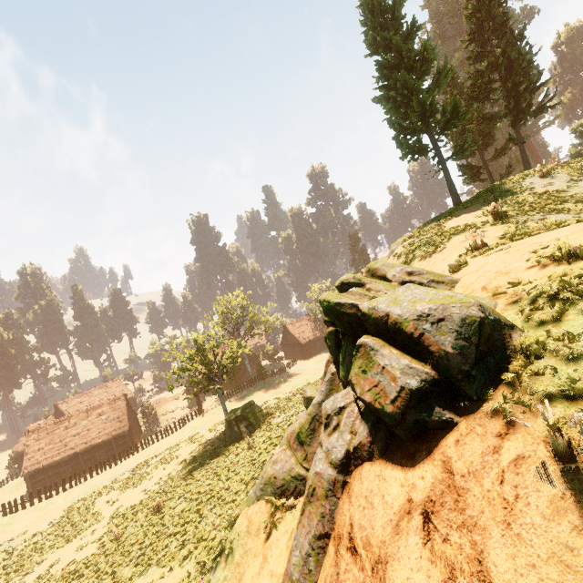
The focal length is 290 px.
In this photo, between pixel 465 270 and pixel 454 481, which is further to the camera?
pixel 465 270

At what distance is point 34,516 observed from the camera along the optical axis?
26547 mm

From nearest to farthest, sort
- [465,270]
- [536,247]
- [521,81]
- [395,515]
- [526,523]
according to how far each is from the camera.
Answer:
[526,523] → [395,515] → [536,247] → [465,270] → [521,81]

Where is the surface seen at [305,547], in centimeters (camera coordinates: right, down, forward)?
(27, 489, 556)

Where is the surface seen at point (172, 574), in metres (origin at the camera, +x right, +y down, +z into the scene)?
(-4.60, 10.94, 11.27)

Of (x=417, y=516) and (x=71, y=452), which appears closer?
(x=417, y=516)

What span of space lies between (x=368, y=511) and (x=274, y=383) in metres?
43.1

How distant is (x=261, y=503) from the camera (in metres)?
8.55

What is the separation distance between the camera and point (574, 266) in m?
5.12

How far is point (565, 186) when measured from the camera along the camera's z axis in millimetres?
14227

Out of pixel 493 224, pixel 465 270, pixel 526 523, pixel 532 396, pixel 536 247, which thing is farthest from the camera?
pixel 493 224

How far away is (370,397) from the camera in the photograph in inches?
196

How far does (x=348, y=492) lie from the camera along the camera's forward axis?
17.5 ft

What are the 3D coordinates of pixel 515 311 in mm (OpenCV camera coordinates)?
(3923, 344, 5113)

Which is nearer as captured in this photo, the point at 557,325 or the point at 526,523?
the point at 526,523

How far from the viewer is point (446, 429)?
4344mm

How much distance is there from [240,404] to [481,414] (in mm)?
40267

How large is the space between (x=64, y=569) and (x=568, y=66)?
109m

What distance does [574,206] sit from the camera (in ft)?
39.9

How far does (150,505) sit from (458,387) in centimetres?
2508

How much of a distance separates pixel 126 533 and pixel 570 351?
2480 centimetres

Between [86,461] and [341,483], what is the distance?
161 feet

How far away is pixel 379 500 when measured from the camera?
459cm
